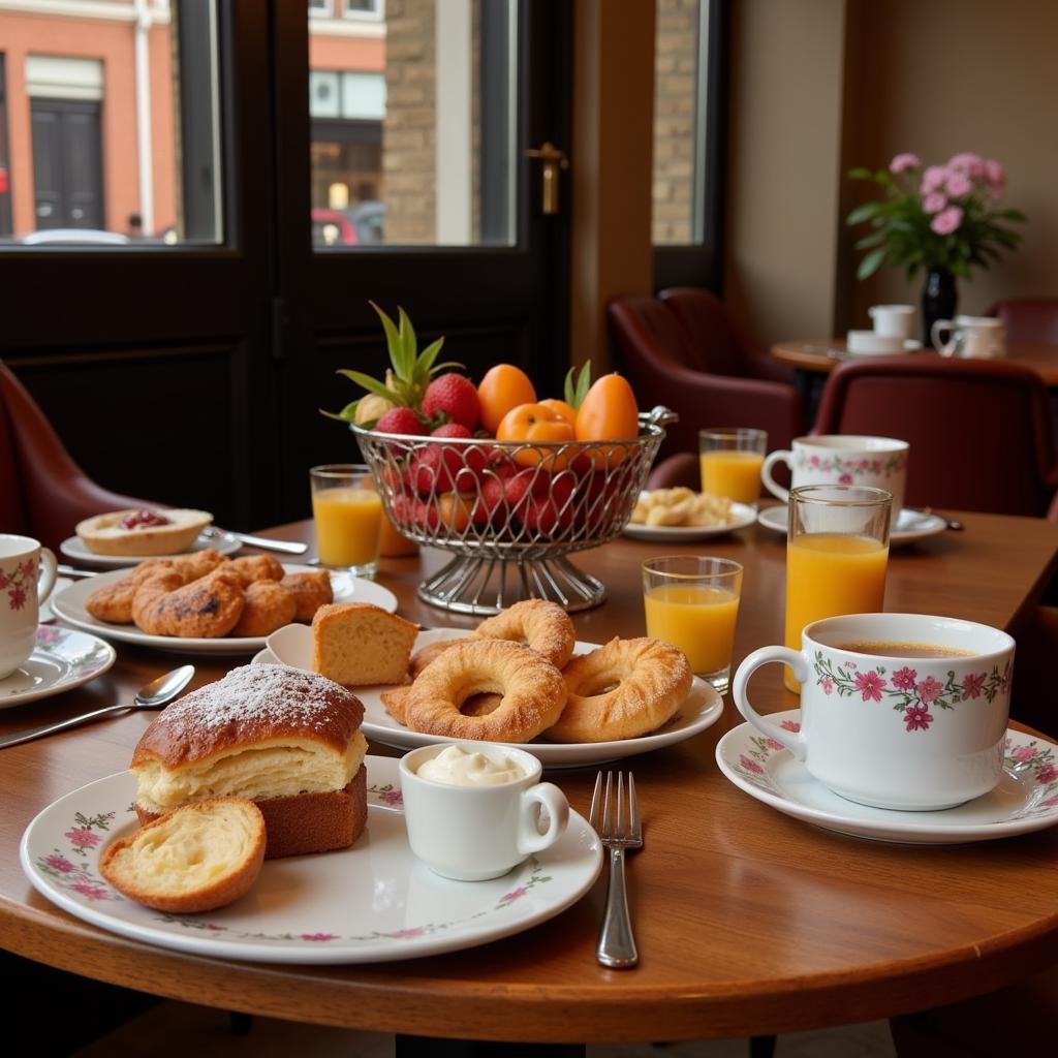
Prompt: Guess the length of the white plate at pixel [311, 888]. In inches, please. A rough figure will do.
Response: 10 inches

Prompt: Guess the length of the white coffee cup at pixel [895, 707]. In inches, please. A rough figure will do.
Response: 5 inches

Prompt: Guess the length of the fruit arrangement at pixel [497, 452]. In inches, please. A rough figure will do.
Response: 8 inches

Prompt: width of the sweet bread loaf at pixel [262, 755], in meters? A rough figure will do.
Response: 0.11 meters

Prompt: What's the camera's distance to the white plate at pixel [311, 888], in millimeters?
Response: 928 millimeters

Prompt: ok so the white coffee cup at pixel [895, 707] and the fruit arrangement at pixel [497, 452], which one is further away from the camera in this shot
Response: the fruit arrangement

